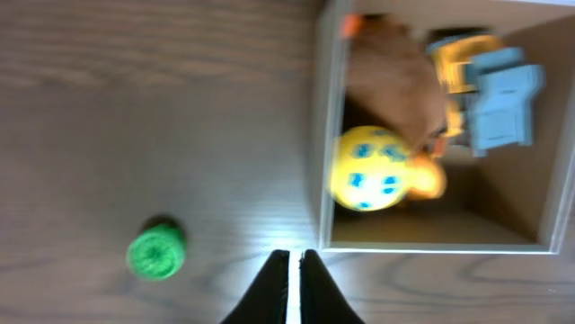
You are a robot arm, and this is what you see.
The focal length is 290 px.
Compute the real length of the brown furry toy. 10.7 cm
Does the brown furry toy surpass 2 cm in width? (Y/N) Y
Could you estimate how far the brown furry toy is from the camera? 21.9 cm
